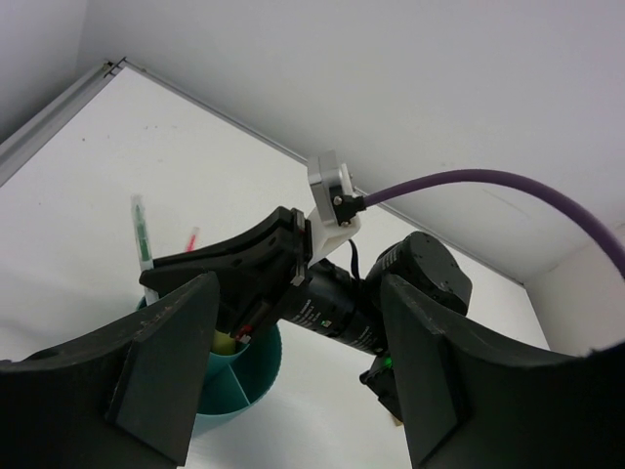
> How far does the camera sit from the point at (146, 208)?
around 0.521 metres
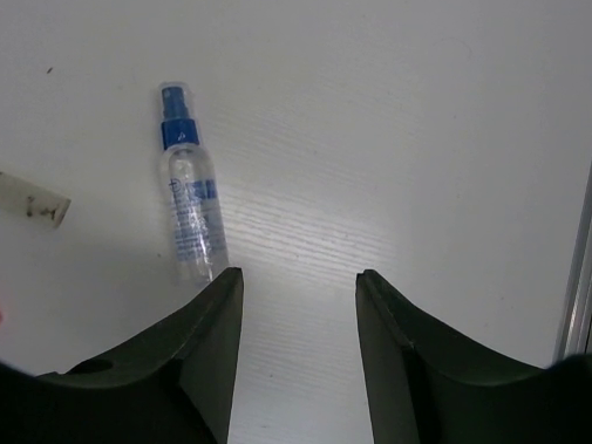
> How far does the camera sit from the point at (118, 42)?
around 0.302 metres
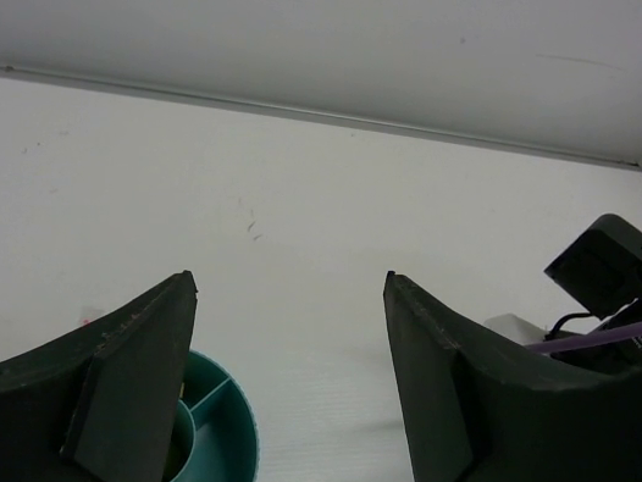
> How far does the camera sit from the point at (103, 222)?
around 0.505 metres
